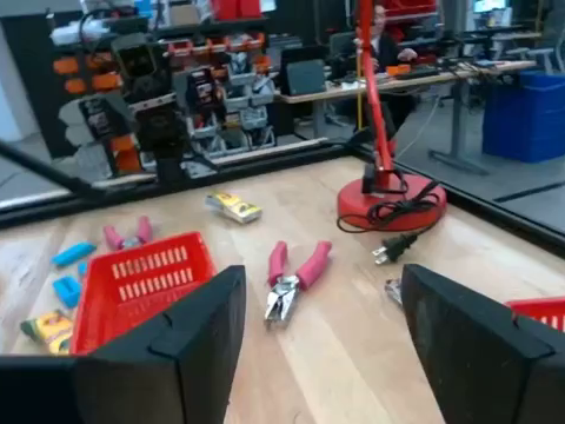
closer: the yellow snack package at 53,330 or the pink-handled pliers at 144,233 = the yellow snack package
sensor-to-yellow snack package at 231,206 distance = 553 mm
